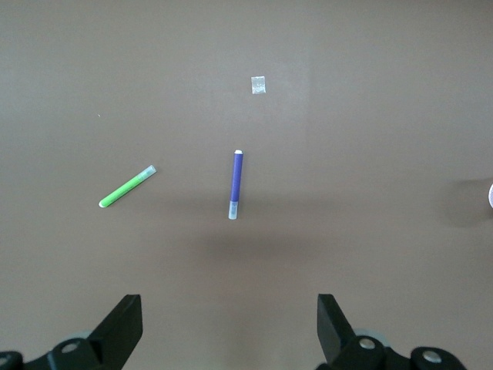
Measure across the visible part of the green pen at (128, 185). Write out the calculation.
True span ≈ 13.5 cm
Opposite edges: (99, 206), (154, 167)
Span in the image = √((154 − 99)² + (206 − 167)²) = 67 px
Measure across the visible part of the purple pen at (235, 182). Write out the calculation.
True span ≈ 13.3 cm
Opposite edges: (232, 219), (239, 150)
Span in the image = √((239 − 232)² + (219 − 150)²) = 69 px
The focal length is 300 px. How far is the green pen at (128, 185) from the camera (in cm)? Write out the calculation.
Distance from the camera = focal length × true span ÷ span in the image = 300 × 13.5 ÷ 67 = 60.4 cm
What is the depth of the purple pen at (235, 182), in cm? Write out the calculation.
Distance from the camera = focal length × true span ÷ span in the image = 300 × 13.3 ÷ 69 = 57.8 cm
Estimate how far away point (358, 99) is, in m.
0.54
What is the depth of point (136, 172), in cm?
57.5
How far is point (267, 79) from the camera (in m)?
0.54
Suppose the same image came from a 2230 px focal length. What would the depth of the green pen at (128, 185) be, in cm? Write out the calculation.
Distance from the camera = focal length × true span ÷ span in the image = 2230 × 13.5 ÷ 67 = 449.3 cm
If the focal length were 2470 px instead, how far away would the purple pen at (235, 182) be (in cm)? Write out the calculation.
Distance from the camera = focal length × true span ÷ span in the image = 2470 × 13.3 ÷ 69 = 476.1 cm
